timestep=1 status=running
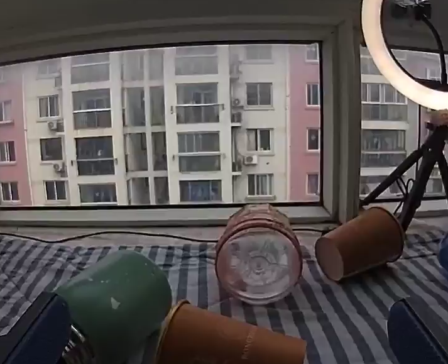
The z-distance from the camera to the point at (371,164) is 66 cm.
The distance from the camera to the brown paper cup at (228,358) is 21 cm.
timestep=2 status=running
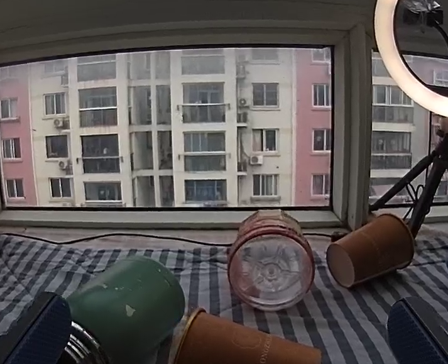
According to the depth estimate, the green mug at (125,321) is 25 cm from the camera.
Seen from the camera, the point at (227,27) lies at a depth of 58 cm.
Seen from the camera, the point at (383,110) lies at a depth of 63 cm.
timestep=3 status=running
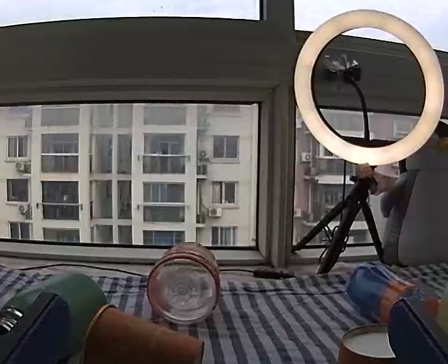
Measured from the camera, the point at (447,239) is 64 cm away.
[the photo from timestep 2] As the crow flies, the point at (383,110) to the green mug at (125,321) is 56 cm.
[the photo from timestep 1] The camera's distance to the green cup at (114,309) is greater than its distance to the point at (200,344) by 5 cm.
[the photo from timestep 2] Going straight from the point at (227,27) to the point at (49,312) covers 56 cm.
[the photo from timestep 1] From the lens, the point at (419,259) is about 44 cm away.
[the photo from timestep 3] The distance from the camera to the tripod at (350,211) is 63 cm.
